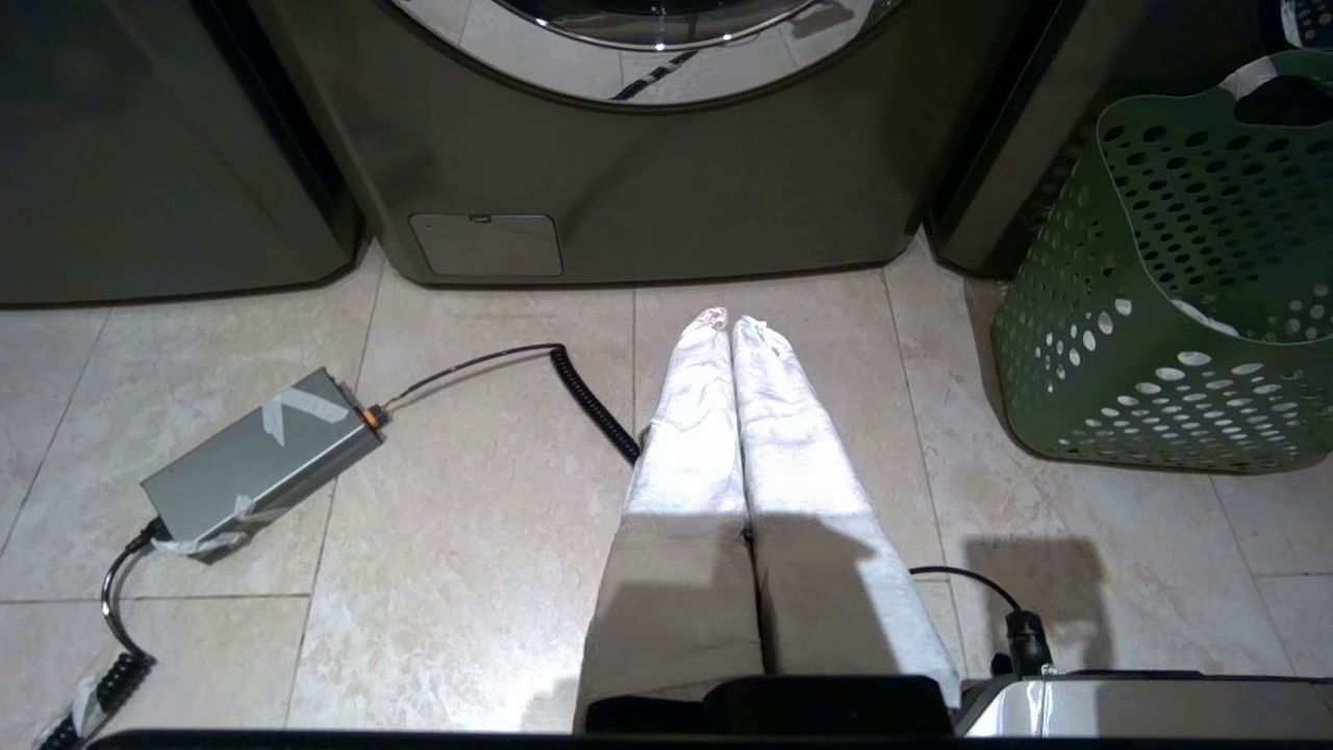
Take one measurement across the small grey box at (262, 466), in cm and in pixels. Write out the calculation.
Physical span ≈ 10.9 cm
Edges: (234, 422), (289, 507)
Apparent span = √((289 - 234)² + (507 - 422)²) = 101 px
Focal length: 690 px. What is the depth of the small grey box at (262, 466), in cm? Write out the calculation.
Depth = focal length · physical span / apparent span = 690 · 10.9 / 101 = 74.5 cm
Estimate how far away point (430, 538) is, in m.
0.73
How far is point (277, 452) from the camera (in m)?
0.72
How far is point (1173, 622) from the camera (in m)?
0.70
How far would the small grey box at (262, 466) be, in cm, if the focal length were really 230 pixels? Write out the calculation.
Depth = focal length · physical span / apparent span = 230 · 10.9 / 101 = 24.8 cm
